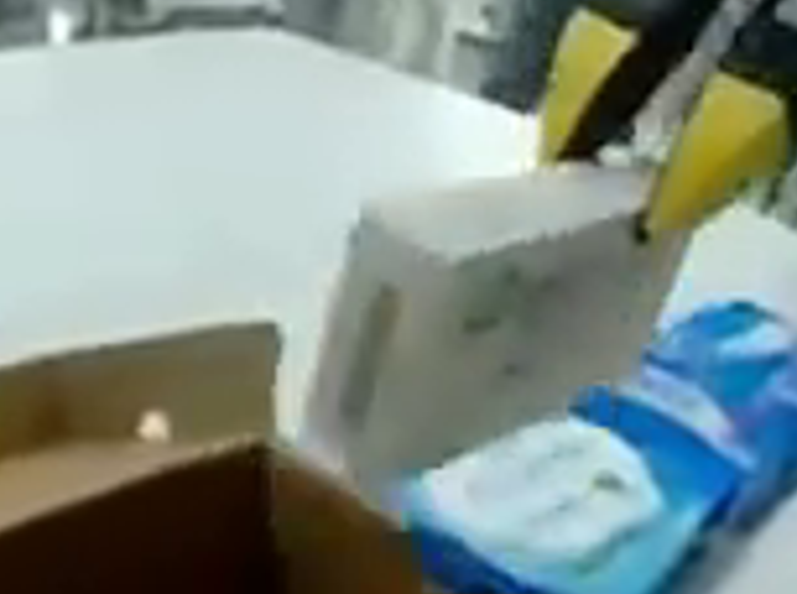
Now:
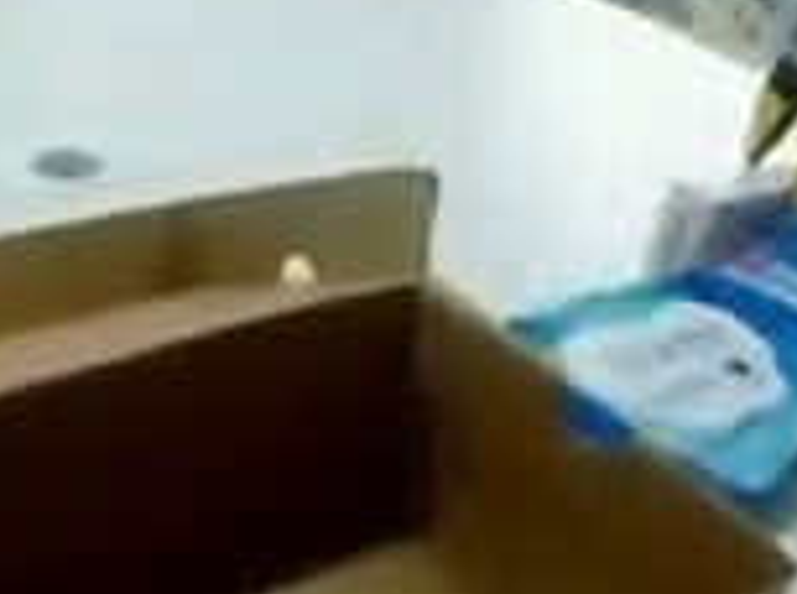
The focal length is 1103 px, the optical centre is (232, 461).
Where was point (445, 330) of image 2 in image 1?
[294, 488]
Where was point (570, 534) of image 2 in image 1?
out of view
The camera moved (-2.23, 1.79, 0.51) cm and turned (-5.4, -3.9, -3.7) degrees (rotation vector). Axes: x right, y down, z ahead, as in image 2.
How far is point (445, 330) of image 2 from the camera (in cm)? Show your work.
Match in image 1: (294, 488)
Lens distortion: small
Corrected for the turn = (294, 488) rotated by (5.4, 3.9, 3.7) degrees = (371, 390)
Parallax in x = 371 − 445 = -74 px
Pixels from centre = 371 − 232 = 139 px
Depth = (focal length × move right − pixels from centre × move ahead) / parallax = (1103 × (-2.23) − 139 × 0.51) / (-74) = (-2459.69 − 70.89) / (-74) = -2530.58 / (-74) = 34.2 cm
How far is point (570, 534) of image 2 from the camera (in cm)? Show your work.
Match in image 1: out of view, so can't triangulate
Depth by eye ≈ 31.6 cm
